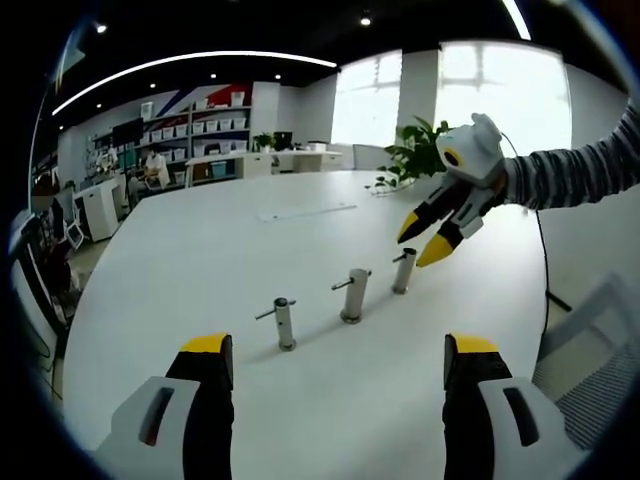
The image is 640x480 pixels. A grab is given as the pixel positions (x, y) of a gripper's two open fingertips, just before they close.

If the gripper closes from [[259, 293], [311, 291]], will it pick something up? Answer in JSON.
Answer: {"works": false, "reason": "misses"}

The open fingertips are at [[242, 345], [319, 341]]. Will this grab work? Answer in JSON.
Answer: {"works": false, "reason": "slips"}

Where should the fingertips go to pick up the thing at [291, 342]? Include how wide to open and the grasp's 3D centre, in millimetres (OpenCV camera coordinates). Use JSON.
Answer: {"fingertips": [[247, 328], [308, 325]], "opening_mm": 58, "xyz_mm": [-51, 76, 180]}

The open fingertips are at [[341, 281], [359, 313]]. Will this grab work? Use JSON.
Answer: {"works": true}

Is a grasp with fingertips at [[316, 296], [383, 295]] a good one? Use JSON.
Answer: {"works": true}

